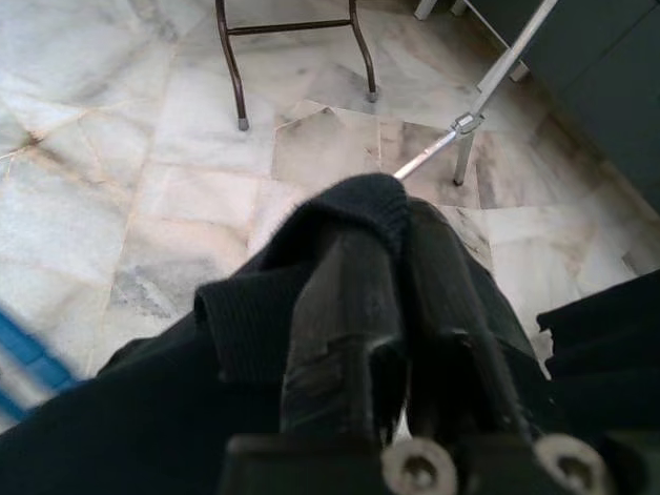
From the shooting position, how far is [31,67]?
94.1 cm

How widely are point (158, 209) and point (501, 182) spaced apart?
99.2 centimetres

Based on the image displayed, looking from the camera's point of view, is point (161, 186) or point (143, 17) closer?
point (161, 186)

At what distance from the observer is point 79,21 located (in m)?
1.043

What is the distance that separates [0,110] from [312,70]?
2.497ft

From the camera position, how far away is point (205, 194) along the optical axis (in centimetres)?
92.9

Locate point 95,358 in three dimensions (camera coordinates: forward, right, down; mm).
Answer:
(726, -404, 191)

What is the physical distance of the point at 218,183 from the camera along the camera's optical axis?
3.120ft

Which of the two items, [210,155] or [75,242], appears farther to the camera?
[210,155]

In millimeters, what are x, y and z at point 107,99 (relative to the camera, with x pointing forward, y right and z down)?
(968, -514, -343)

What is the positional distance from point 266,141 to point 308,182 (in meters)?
0.150

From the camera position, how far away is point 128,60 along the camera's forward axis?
1035 millimetres

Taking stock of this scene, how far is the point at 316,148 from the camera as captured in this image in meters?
1.087

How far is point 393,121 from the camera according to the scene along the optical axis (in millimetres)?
1237

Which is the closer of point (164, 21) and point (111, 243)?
point (111, 243)

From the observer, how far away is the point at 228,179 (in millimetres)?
963

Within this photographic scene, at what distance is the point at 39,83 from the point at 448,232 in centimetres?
114.4

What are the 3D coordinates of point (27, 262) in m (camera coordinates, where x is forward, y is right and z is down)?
(0.761, -0.547, 0.026)

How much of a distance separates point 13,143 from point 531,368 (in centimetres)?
106.1

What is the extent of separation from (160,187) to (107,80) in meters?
0.322

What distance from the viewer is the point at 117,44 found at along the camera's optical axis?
3.431ft
